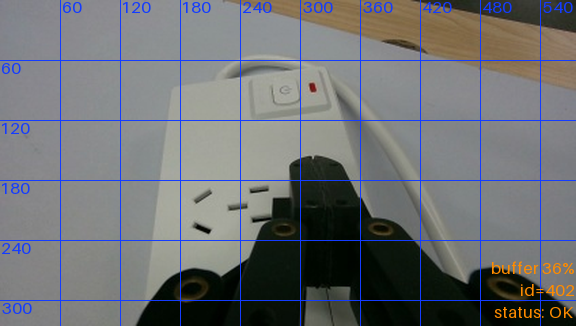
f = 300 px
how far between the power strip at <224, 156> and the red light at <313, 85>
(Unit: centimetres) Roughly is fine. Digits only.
6

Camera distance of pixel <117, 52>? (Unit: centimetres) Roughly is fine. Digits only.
22

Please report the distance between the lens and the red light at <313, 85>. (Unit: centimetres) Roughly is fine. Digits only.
15

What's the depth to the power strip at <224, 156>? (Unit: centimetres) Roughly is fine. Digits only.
13

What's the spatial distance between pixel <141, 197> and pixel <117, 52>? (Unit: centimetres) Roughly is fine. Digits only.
14

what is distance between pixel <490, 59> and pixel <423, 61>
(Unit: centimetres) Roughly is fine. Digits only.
7

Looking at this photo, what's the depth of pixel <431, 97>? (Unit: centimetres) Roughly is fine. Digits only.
18

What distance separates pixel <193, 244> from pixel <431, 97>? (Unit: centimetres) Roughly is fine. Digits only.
16

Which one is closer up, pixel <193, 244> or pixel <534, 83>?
pixel <193, 244>

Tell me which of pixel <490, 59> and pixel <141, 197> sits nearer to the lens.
pixel <141, 197>

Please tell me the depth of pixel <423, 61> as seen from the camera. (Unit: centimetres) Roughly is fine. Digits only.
19

